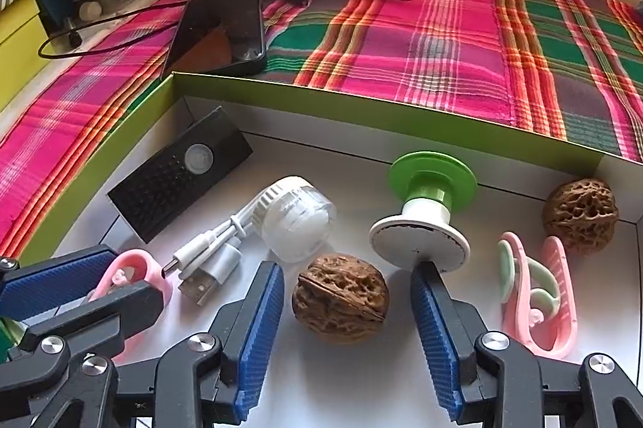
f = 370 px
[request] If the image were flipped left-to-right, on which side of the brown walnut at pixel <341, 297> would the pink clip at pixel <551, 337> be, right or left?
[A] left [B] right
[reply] A
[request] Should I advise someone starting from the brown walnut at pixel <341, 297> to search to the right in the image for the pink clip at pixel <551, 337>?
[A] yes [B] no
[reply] A
